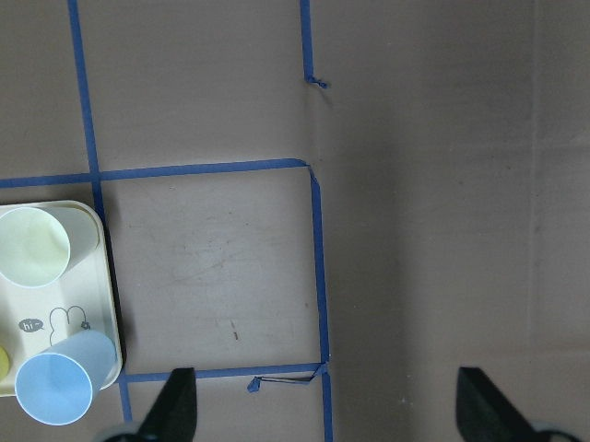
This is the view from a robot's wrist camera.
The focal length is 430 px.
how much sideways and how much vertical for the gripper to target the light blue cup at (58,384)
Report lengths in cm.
left by 27.5 centimetres and down by 15.3 centimetres
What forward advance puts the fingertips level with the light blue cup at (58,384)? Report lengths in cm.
28.7 centimetres
